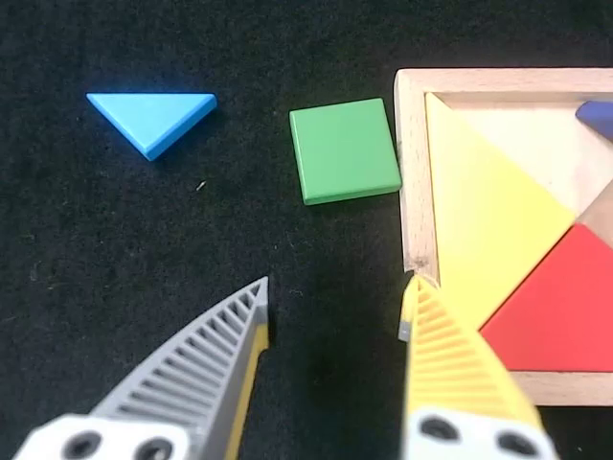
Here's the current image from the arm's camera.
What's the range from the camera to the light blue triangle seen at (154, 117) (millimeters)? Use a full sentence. The light blue triangle seen at (154, 117) sits 159 mm from the camera.
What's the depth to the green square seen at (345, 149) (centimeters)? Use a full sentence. From where the picture was taken, the green square seen at (345, 149) is about 15.5 cm away.
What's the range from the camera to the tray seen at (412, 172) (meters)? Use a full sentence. From the lens, the tray seen at (412, 172) is about 0.157 m away.
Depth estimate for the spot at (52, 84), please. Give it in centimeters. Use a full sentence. The spot at (52, 84) has a depth from the camera of 17.1 cm.
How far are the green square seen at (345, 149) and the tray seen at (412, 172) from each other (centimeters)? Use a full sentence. The green square seen at (345, 149) and the tray seen at (412, 172) are 2.6 cm apart.
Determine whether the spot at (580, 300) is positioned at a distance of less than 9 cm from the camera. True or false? False
